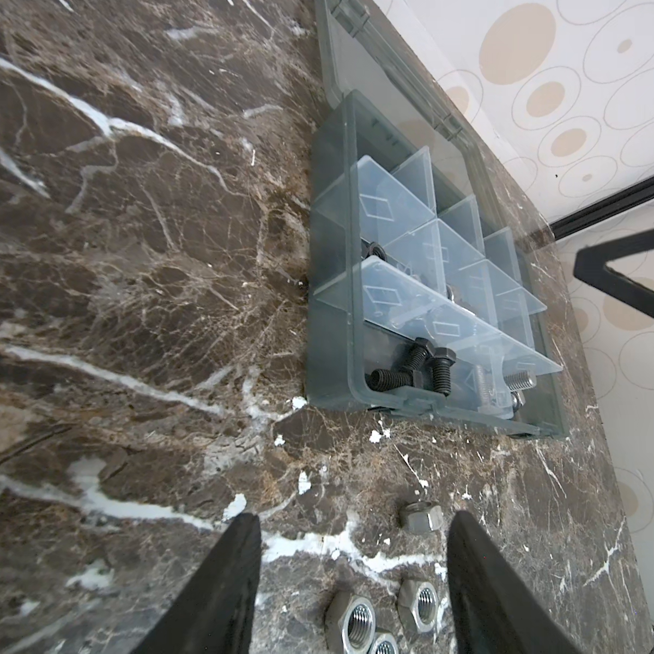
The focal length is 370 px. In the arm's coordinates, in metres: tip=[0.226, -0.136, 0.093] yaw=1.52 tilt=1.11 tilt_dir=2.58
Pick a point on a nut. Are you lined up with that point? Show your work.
Nut: at (351, 614)
Going straight down, the gripper lands at: (196, 527)
Error right in the picture: about 0.084 m
Error up in the picture: about -0.039 m
Picture right, in the arm's axes = (cos(yaw), sin(yaw)) = (cos(1.52), sin(1.52)) = (0.051, 0.999)
Picture up, in the arm's axes = (-sin(yaw), cos(yaw)) = (-0.999, 0.051)
Move = error right * picture right + error up * picture up = 0.084 * (0.051, 0.999) + (-0.039) * (-0.999, 0.051) = (0.043, 0.082) m
New position = tip + move = (0.226, -0.136) + (0.043, 0.082) = (0.269, -0.054) m
Length of the move = sqrt(0.043^2 + 0.082^2) = 0.093 m
Lined up (within 0.02 m)? 0.093 >= 0.02, so no
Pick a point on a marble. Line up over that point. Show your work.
Marble: at (71, 148)
Going straight down, the gripper lands at: (196, 527)
Error right in the picture: about -0.080 m
Error up in the picture: about 0.139 m
Picture right, in the arm's axes = (cos(yaw), sin(yaw)) = (cos(1.52), sin(1.52)) = (0.051, 0.999)
Picture up, in the arm's axes = (-sin(yaw), cos(yaw)) = (-0.999, 0.051)
Move = error right * picture right + error up * picture up = -0.080 * (0.051, 0.999) + 0.139 * (-0.999, 0.051) = (-0.143, -0.073) m
New position = tip + move = (0.226, -0.136) + (-0.143, -0.073) = (0.083, -0.209) m
Length of the move = sqrt((-0.143)^2 + (-0.073)^2) = 0.161 m
Lined up before the move (within 0.02 m)? 0.161 >= 0.02, so no
